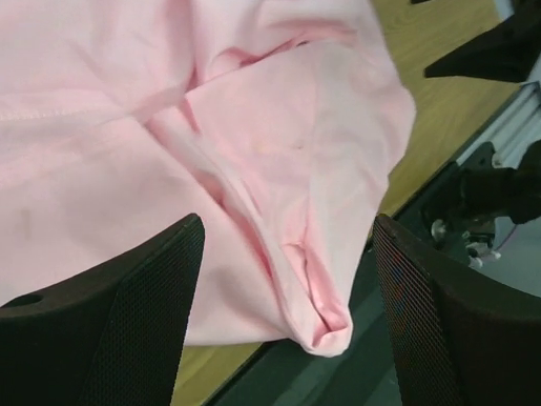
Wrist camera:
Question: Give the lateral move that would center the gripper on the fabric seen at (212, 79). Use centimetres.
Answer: left 6.4 centimetres

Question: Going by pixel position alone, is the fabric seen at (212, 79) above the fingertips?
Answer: yes

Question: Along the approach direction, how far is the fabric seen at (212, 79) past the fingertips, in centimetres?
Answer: about 17.9 centimetres

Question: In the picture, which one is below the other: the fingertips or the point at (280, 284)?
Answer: the point at (280, 284)

